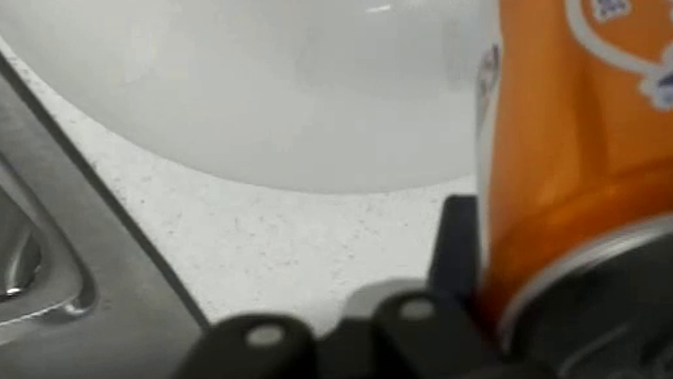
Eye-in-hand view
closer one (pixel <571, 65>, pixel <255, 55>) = pixel <571, 65>
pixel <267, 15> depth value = 356 mm
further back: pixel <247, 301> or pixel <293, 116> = pixel <247, 301>
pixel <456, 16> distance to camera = 342 mm
